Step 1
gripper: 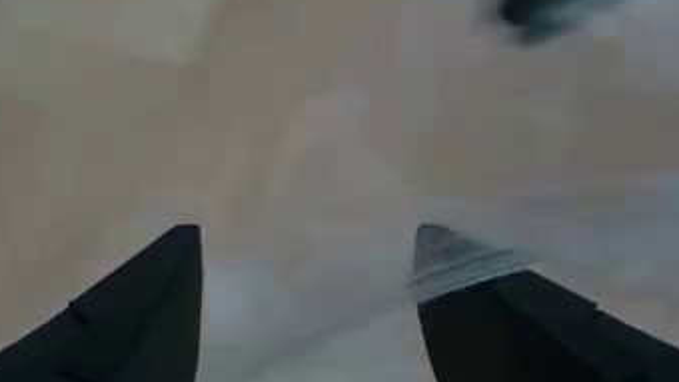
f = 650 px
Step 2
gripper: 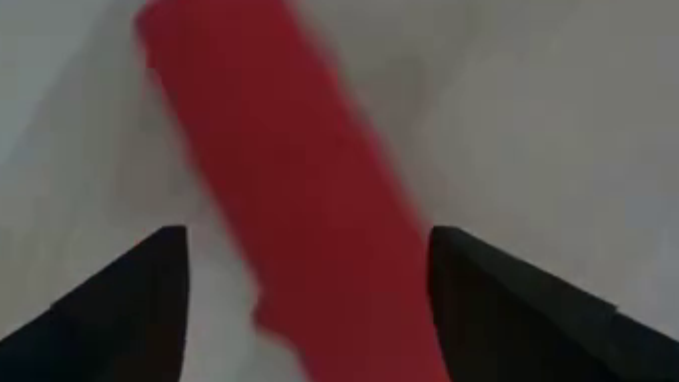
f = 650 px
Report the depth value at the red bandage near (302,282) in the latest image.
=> Approximately 14.9 cm.
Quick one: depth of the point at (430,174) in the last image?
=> It's 18.6 cm away.
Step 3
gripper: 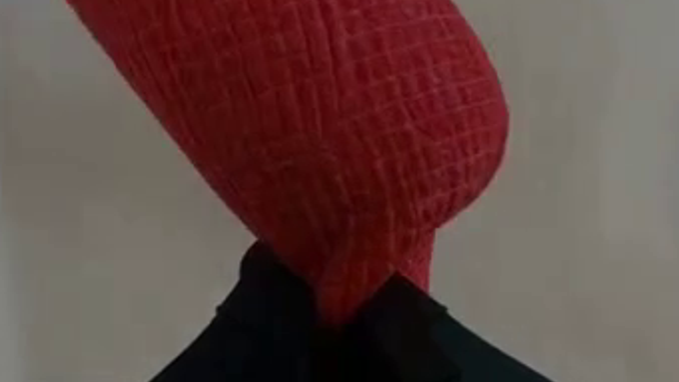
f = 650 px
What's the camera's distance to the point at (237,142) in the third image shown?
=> It's roughly 7.7 cm from the lens.
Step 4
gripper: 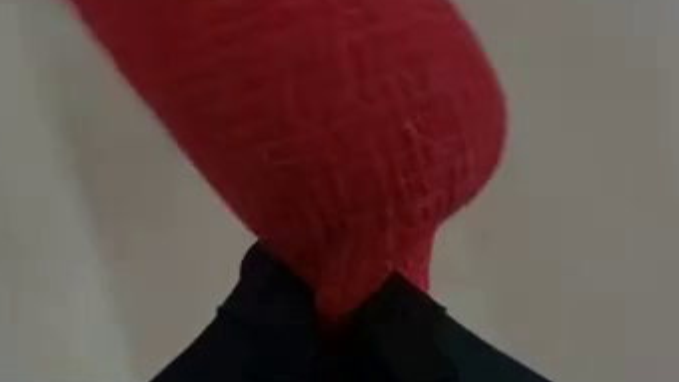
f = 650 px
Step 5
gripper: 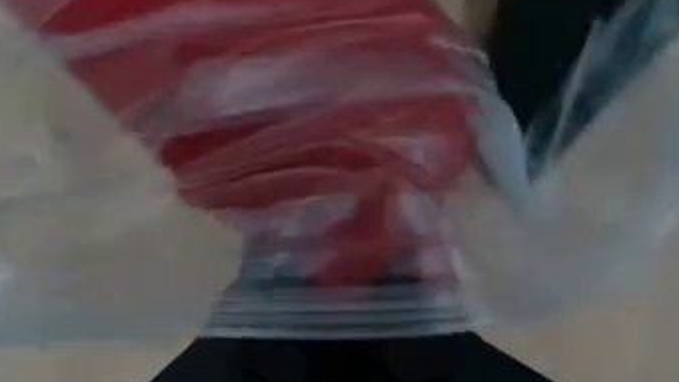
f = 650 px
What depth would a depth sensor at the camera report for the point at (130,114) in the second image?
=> About 17.3 cm.
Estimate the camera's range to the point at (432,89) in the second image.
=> About 18.2 cm from the camera.
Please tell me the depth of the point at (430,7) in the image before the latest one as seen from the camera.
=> Roughly 8.0 cm from the viewpoint.
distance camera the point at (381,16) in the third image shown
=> Maybe 7.8 cm.
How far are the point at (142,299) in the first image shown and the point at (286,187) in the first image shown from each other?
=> Roughly 19.8 cm.
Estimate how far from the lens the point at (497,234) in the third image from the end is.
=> Around 25.5 cm.
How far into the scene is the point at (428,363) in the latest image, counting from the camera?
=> It's roughly 6.6 cm from the lens.
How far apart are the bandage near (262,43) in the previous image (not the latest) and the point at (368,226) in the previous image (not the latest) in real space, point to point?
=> I get 2.4 cm.
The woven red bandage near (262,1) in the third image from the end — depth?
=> That's 7.3 cm.
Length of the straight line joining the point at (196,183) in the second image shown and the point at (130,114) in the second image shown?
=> About 2.6 cm.
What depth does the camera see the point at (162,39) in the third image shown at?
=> I'd say 7.4 cm.
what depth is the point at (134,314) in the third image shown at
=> Roughly 22.8 cm.
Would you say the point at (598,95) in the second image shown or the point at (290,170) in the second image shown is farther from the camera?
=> The point at (598,95) in the second image shown, I'd say.
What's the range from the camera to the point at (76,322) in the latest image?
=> Roughly 24.2 cm from the viewpoint.
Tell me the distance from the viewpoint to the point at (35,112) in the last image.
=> Close to 24.7 cm.
